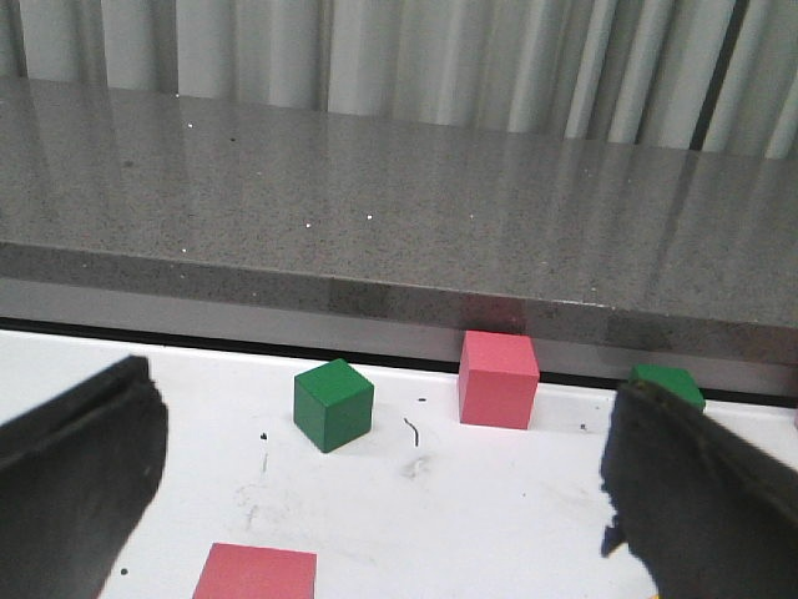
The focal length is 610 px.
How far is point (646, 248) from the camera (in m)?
0.686
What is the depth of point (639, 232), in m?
0.727
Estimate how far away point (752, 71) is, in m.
1.073
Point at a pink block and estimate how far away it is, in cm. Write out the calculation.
Pixel: (500, 374)
Edges: (493, 426), (503, 334)
Apparent span = sqrt((503 - 493)**2 + (426 - 334)**2) = 93 px
Real span ~ 8.2 cm
Distance from the camera = focal length * real span / apparent span = 610 * 8.2 / 93 = 53.8 cm
